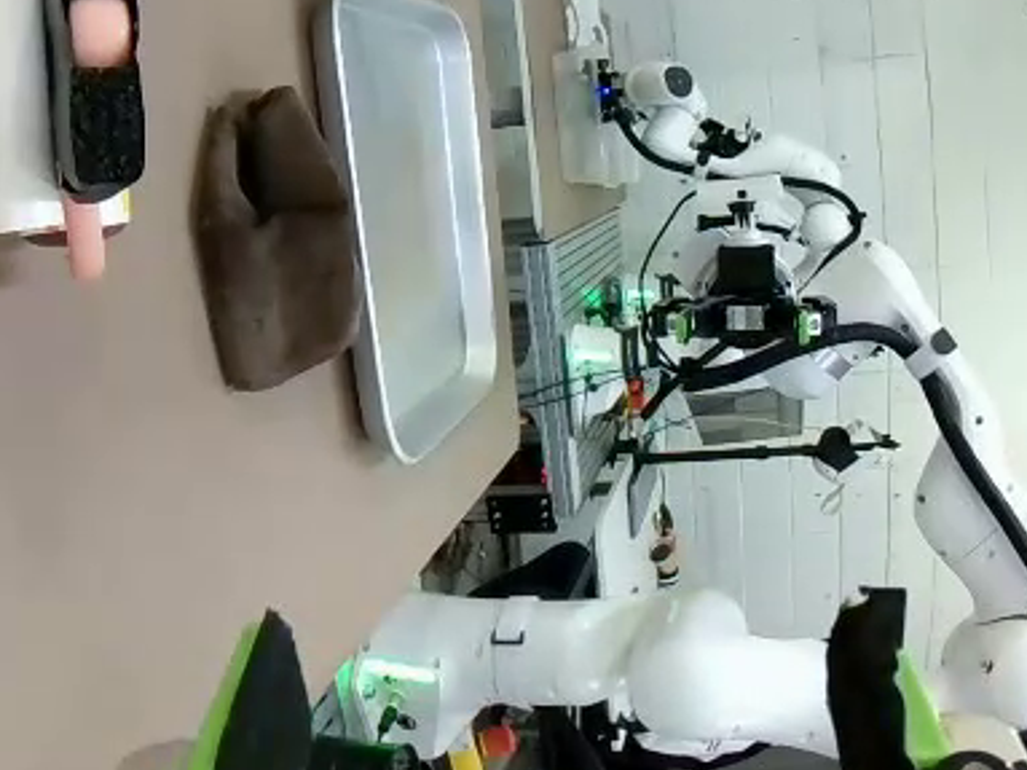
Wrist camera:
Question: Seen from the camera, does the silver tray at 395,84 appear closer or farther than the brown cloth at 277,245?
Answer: Farther.

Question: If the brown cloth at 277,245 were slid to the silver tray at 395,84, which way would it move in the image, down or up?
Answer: Up.

